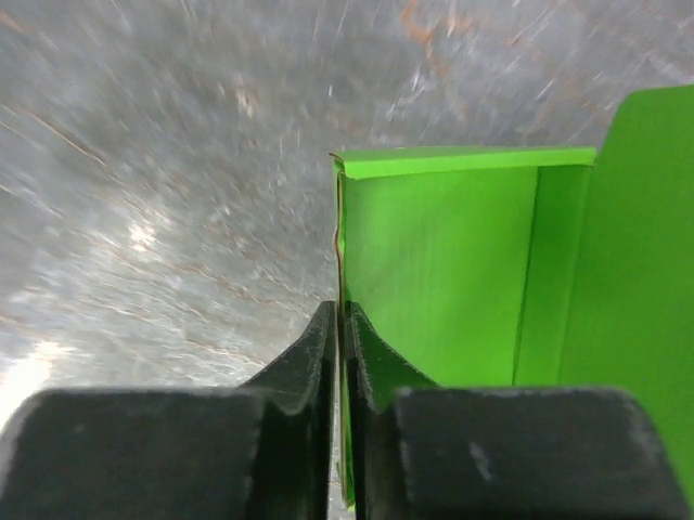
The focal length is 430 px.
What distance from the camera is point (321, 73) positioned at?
18.2cm

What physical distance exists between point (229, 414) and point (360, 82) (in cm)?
17.6

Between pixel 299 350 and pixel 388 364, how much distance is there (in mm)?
22

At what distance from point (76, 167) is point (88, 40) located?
0.054 m

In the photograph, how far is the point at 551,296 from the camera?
178 millimetres

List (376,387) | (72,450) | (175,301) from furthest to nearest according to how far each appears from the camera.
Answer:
(175,301) > (376,387) > (72,450)

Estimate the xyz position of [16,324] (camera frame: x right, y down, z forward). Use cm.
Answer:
(-15.7, 3.1, 20.0)

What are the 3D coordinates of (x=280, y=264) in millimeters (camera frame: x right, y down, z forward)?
(-30, 2, 199)

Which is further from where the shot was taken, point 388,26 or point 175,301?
point 175,301

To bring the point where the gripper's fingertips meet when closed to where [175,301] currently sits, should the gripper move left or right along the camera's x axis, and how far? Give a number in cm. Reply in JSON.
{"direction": "left", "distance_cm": 7.8}

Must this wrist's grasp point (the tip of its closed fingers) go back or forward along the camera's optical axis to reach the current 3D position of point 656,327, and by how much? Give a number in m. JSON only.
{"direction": "back", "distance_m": 0.020}

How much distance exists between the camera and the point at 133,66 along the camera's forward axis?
179mm

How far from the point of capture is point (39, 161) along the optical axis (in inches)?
7.32

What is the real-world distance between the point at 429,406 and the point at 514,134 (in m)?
0.185

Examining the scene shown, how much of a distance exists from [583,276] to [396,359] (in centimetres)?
10.3

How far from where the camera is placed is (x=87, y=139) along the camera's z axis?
0.185m

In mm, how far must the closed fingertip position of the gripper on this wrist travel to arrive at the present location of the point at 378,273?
36

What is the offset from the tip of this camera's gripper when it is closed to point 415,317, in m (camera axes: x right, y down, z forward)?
(0.034, 0.007, 0.039)

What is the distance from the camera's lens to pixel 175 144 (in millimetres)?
186

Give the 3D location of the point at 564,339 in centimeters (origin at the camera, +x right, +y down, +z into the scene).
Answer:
(9.0, 3.2, 17.2)

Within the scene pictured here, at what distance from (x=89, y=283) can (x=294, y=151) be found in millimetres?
115

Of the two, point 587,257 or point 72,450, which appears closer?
point 72,450

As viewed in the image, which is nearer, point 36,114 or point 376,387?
point 376,387

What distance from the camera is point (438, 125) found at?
0.617 ft

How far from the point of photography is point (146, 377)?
0.208m

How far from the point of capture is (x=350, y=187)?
16.6 centimetres

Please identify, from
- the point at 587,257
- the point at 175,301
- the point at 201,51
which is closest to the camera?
the point at 587,257
